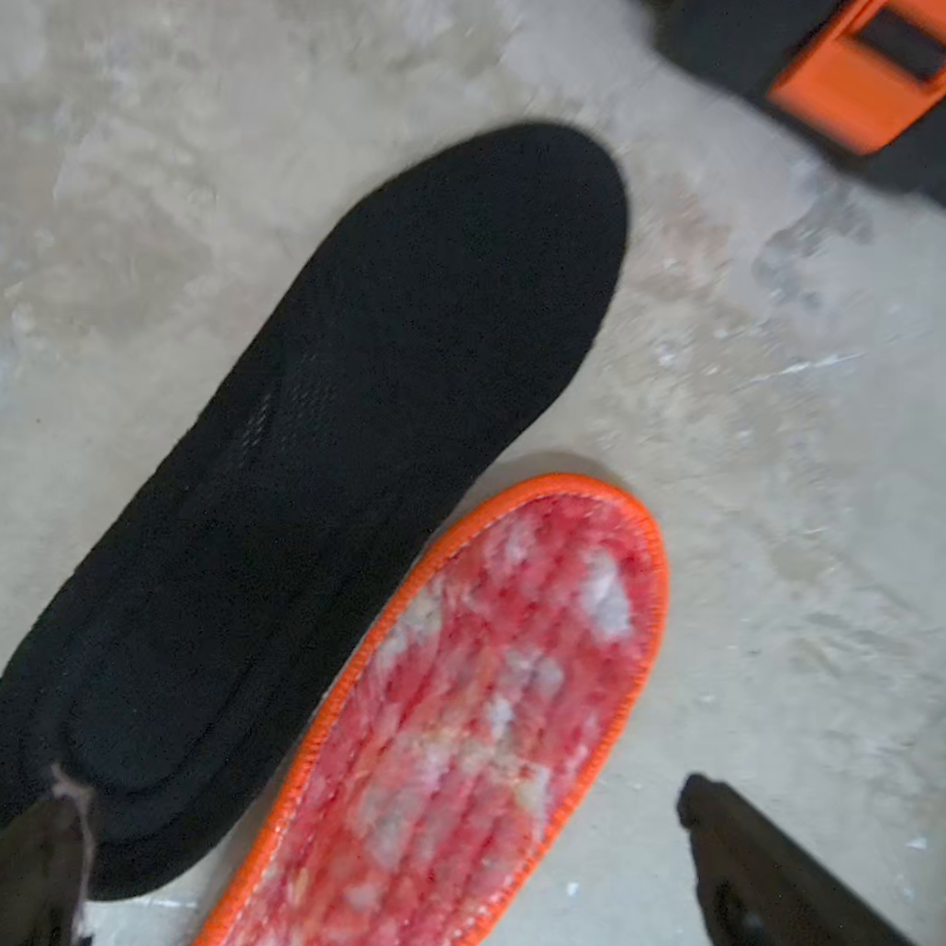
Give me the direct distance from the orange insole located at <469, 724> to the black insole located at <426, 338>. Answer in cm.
10.0 cm.
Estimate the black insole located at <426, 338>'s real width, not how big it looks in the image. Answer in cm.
6.6 cm.
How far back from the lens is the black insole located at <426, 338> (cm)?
17.8 cm.
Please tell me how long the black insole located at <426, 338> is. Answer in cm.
21.9 cm.
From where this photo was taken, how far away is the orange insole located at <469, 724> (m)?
0.162 m.
